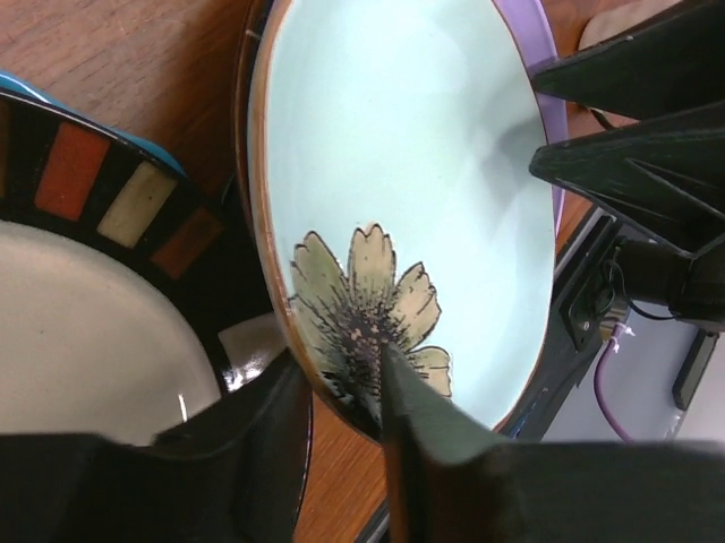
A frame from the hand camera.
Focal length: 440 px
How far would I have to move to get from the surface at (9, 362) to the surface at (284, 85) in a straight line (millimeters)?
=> Roughly 113mm.
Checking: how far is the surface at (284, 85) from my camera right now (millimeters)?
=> Roughly 130mm.
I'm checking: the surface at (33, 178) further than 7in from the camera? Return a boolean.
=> False
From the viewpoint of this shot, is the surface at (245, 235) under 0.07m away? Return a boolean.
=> False
